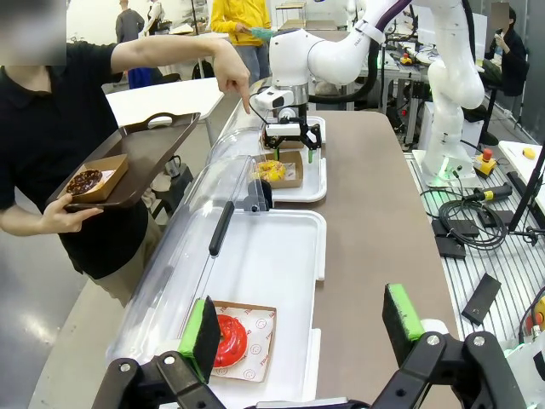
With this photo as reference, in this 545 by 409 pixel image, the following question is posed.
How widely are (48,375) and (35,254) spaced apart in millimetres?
1127

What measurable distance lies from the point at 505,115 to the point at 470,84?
3.288 metres

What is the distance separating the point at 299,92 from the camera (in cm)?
66.8

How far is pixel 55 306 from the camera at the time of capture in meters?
1.562

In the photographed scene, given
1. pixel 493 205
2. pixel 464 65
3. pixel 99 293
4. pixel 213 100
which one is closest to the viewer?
pixel 464 65

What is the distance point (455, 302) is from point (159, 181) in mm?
1558

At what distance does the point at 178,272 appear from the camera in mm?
380

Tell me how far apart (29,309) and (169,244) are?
1941 mm

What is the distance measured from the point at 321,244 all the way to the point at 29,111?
641 mm

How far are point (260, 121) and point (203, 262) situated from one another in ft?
1.355

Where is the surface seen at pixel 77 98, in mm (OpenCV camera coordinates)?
(-428, -243, 559)

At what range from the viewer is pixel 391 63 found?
202.5 cm

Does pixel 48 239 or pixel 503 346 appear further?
pixel 48 239

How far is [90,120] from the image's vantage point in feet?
2.024

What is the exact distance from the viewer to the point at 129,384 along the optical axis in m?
0.081

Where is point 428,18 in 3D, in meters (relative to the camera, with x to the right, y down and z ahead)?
(1.182, -1.430, 1.799)

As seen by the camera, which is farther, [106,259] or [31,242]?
[31,242]

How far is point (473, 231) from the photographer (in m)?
0.775

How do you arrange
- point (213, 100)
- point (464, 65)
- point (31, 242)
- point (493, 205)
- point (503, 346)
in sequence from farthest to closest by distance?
1. point (31, 242)
2. point (213, 100)
3. point (493, 205)
4. point (464, 65)
5. point (503, 346)

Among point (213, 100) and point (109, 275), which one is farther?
point (213, 100)

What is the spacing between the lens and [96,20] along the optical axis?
341.7 cm

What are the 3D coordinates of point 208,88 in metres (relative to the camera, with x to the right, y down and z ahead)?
(-0.323, -0.614, 1.477)

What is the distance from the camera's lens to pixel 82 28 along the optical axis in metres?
3.440
